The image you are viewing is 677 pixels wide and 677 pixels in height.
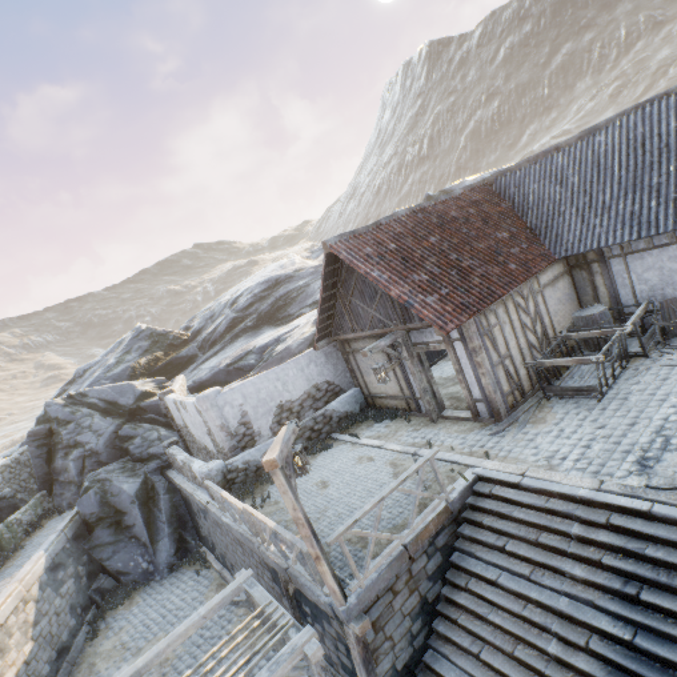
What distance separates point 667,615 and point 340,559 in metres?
5.31

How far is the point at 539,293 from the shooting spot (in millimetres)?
12214

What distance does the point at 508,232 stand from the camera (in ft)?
43.7

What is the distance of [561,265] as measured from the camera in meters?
13.0

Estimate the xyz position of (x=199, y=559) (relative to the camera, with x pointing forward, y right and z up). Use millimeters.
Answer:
(17050, -5613, -8914)

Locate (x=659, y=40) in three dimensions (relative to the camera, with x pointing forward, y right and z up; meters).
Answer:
(67.60, 50.38, 46.71)

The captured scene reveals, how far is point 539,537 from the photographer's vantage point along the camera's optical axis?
7620 millimetres

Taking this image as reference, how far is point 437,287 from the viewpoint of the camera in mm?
10920

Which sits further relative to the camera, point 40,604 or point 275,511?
point 40,604

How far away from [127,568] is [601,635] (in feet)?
56.6

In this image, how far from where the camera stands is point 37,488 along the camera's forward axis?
68.1 ft

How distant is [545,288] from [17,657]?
1888cm

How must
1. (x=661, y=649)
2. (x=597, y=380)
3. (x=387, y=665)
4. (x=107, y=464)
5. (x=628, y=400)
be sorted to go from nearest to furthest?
(x=661, y=649)
(x=387, y=665)
(x=628, y=400)
(x=597, y=380)
(x=107, y=464)

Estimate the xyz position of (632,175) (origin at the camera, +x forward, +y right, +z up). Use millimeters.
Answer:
(11369, 7826, 4333)

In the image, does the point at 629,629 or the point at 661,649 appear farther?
the point at 629,629

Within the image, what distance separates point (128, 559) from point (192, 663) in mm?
6906

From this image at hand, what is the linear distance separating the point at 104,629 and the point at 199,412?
29.0 ft

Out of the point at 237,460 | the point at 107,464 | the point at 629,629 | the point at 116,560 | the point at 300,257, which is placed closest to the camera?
the point at 629,629

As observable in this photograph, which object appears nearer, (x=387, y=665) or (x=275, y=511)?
(x=387, y=665)

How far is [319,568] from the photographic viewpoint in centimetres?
711

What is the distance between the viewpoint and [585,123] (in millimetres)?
64392

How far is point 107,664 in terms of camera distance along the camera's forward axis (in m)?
13.4

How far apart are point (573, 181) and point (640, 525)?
1017 cm
